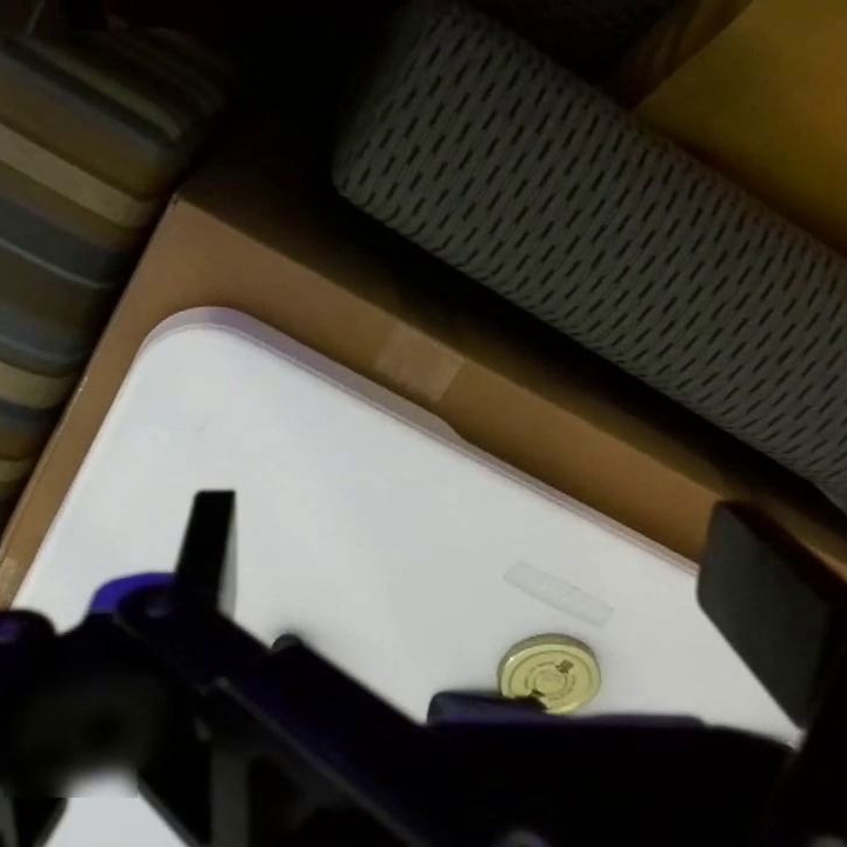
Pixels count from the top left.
The depth of the gold lid at (549, 668) is fifty-seven centimetres.
The width across the gold lid at (549, 668) works out to seven centimetres.
